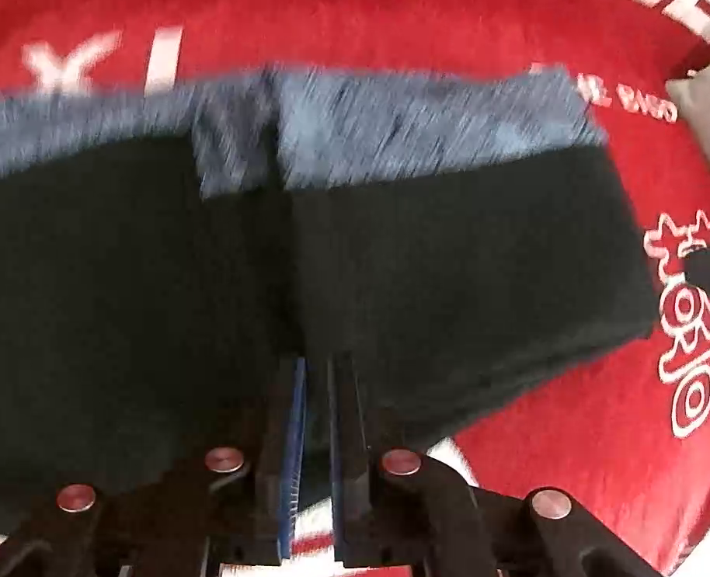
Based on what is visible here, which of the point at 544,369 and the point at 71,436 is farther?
the point at 544,369

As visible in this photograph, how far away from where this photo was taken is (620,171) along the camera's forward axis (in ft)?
1.072

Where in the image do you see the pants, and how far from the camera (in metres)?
(84,319), 0.167 metres

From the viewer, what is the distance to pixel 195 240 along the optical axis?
6.92 inches

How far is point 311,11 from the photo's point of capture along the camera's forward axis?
0.257 metres

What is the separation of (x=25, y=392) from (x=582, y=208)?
279mm

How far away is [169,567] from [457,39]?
33.3 cm

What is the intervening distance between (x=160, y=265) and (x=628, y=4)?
418 mm

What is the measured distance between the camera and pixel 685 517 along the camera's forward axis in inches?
11.34

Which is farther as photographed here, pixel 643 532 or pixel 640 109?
pixel 640 109

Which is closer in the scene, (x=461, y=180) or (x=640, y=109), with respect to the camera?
(x=461, y=180)

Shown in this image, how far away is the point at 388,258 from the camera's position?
19.2 centimetres

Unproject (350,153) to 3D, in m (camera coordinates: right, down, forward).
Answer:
(-0.001, -0.054, 0.188)

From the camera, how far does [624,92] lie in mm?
367

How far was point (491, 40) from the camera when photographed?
307mm

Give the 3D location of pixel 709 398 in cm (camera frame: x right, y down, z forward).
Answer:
(29.9, 10.0, 31.6)

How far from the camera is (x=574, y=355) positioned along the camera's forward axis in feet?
0.724

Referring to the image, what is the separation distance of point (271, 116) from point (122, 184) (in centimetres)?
6.7
